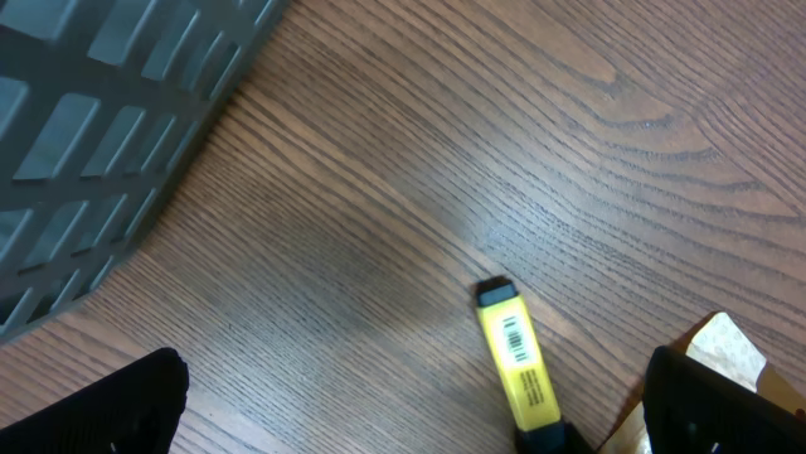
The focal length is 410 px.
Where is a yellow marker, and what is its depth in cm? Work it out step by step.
Location: (505, 319)
Opposite edges: (499, 372), (542, 358)
Apparent size = √((542 - 499)² + (372 - 358)²) = 45 px
Actual size ≈ 2.4 cm
Depth = focal length × actual size / apparent size = 410 × 2.4 / 45 = 21.9 cm
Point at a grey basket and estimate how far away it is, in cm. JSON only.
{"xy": [121, 68], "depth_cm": 11.1}
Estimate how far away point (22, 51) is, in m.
0.083
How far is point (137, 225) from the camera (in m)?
0.188
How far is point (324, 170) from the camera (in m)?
0.225
